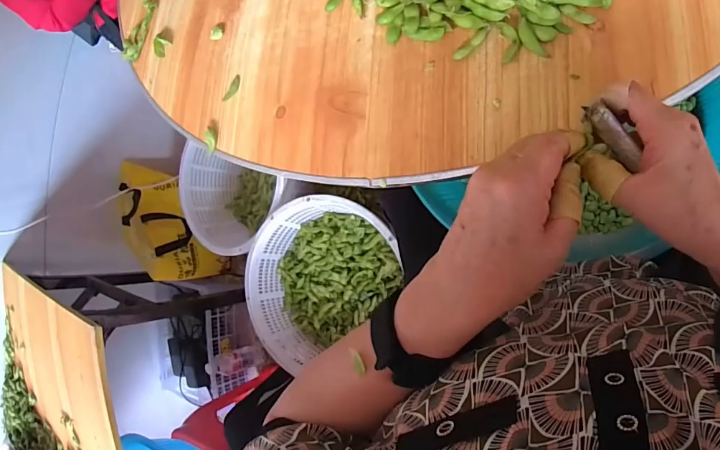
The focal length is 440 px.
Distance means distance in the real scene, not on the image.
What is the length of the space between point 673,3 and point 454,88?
0.665 ft

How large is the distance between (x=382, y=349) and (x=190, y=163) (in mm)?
1106

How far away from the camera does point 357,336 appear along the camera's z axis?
0.302 m

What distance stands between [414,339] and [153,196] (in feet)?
3.614

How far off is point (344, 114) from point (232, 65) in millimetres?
169

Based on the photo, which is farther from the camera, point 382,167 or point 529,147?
point 382,167

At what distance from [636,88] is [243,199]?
1209mm

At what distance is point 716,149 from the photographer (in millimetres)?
362

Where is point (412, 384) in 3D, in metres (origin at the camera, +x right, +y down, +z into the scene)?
(0.031, 0.109, 0.287)

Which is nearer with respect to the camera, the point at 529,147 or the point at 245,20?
the point at 529,147

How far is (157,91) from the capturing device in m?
0.524

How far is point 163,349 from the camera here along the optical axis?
131.8cm

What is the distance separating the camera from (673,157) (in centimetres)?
20.0

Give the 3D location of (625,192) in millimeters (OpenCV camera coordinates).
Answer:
(150, -14, 220)

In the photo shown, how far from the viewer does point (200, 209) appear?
1.226m

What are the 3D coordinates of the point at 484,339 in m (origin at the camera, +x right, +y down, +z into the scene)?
(0.082, 0.081, 0.292)

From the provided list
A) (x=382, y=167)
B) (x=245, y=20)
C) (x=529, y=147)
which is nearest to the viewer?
(x=529, y=147)

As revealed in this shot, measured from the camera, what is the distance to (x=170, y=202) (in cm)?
119.5

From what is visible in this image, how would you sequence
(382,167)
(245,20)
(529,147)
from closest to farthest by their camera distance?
(529,147), (382,167), (245,20)

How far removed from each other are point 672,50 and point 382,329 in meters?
0.303

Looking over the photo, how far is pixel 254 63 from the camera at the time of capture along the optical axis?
0.442m

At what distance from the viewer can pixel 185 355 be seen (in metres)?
1.268
